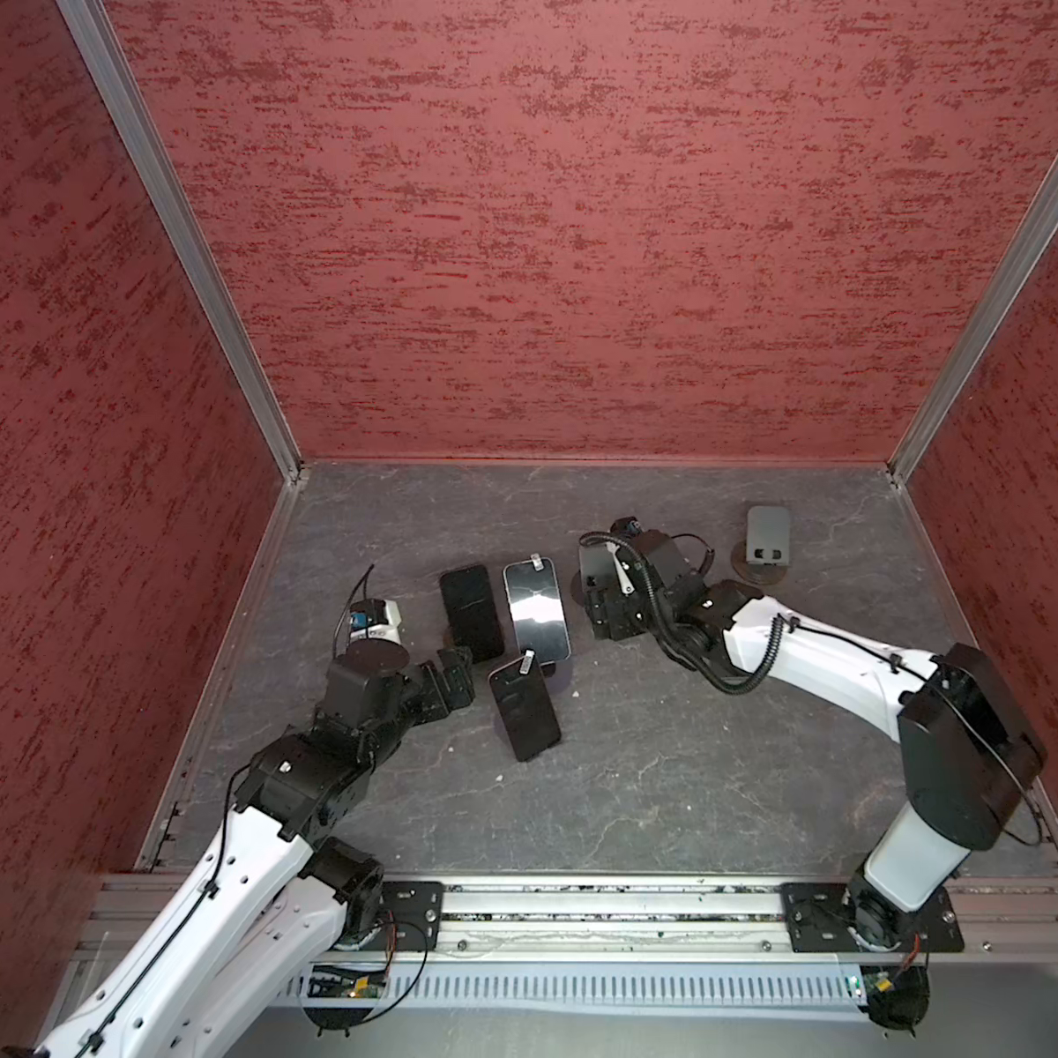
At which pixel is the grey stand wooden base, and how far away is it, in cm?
(768, 525), 103.8 cm
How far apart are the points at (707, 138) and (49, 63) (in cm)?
74.5
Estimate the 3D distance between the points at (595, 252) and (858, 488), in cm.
66.5
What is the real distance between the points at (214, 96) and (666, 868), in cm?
110.7
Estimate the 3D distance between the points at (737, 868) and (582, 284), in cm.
83.6
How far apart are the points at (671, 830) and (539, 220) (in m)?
0.840
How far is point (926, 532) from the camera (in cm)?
120.2
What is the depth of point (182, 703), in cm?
93.4
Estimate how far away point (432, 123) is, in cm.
80.0
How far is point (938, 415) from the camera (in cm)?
115.2
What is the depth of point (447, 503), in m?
1.182
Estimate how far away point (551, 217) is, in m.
0.887
